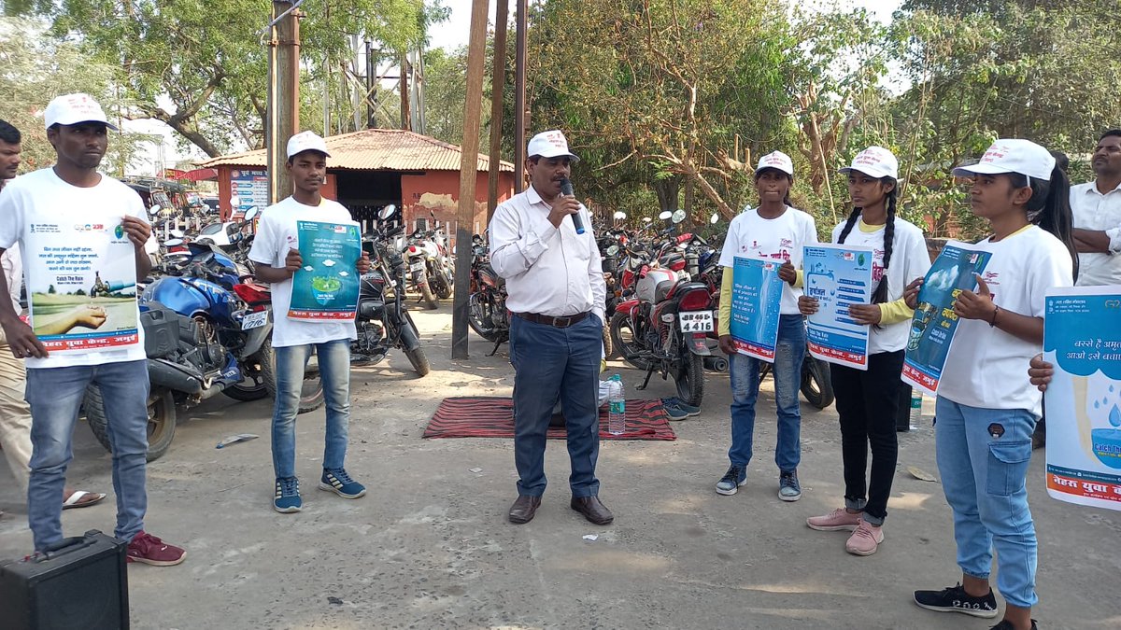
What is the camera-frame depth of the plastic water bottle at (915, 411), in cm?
593.8
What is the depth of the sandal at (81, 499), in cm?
415.6
